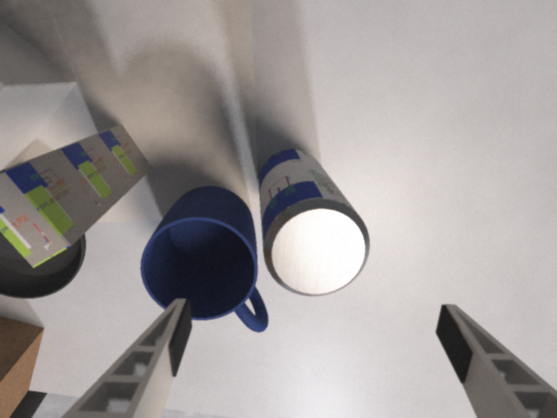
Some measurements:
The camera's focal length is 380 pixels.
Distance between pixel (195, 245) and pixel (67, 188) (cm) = 15
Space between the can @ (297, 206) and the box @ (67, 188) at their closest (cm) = 8
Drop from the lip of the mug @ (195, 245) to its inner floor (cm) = 7
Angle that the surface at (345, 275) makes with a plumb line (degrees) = 89
